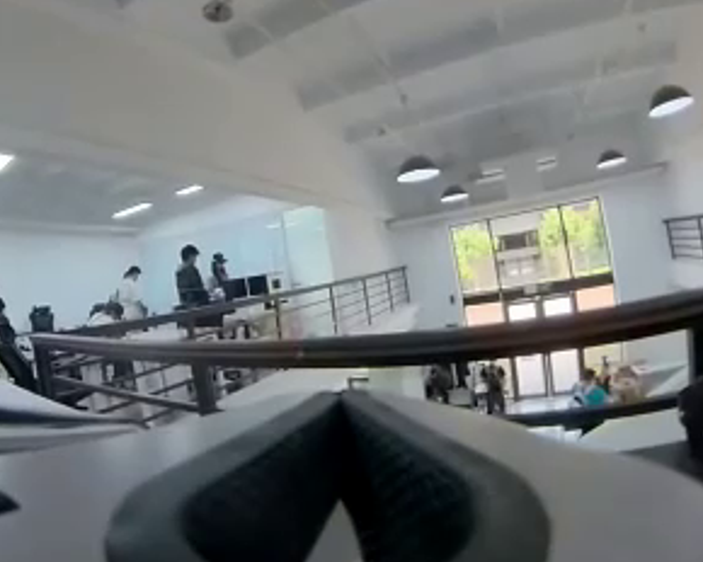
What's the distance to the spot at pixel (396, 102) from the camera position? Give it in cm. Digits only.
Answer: 498
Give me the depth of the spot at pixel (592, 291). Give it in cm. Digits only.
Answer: 596
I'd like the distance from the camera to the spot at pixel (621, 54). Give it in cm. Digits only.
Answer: 379
